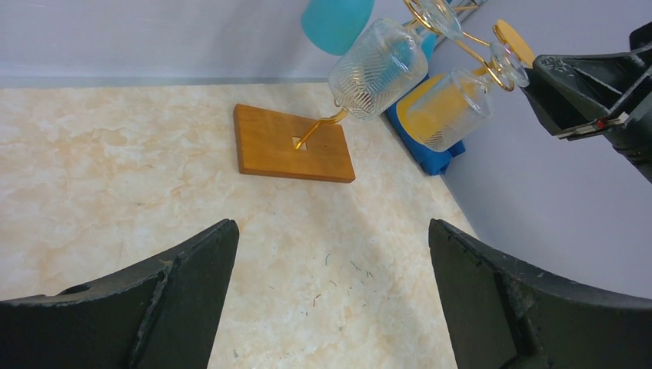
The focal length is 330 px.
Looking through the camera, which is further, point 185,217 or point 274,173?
point 274,173

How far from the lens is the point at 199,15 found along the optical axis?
1.525ft

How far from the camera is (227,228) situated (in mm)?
135

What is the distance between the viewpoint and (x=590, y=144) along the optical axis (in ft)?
2.16

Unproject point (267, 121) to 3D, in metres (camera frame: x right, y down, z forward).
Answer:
(-0.107, -0.106, 0.557)

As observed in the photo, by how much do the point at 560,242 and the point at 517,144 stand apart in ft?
0.77

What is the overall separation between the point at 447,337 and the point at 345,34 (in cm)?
52.5

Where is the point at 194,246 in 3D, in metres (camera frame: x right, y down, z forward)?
(-0.044, 0.020, 0.106)

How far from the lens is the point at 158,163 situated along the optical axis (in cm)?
44.1

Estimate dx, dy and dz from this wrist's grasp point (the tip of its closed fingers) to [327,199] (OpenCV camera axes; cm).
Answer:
(-0.7, 0.7, 42.7)

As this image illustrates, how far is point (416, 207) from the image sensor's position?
702 millimetres

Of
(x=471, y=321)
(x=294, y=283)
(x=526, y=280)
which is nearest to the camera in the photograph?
(x=526, y=280)

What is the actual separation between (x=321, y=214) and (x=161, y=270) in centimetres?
46.9

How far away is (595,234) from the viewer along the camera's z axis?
68.1cm

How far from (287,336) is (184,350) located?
1.199 ft

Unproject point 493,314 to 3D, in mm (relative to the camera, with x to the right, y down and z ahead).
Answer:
(43, 35, 88)

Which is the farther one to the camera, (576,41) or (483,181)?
(483,181)

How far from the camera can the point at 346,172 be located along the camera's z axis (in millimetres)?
604

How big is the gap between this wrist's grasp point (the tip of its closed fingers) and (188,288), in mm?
67

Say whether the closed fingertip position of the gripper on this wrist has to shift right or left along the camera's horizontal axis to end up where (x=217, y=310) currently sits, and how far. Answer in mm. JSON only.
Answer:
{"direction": "left", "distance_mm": 43}

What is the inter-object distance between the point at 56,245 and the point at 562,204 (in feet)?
2.86

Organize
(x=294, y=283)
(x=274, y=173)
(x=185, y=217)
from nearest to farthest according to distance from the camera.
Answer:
(x=185, y=217), (x=294, y=283), (x=274, y=173)

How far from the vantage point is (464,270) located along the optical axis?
4.22 inches

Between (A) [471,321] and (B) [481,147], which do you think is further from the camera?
(B) [481,147]

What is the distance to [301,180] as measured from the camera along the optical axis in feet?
1.85

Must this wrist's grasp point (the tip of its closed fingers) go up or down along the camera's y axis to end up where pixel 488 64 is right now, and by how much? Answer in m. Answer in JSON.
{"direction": "up", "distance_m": 0.135}

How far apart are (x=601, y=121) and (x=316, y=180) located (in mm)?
395
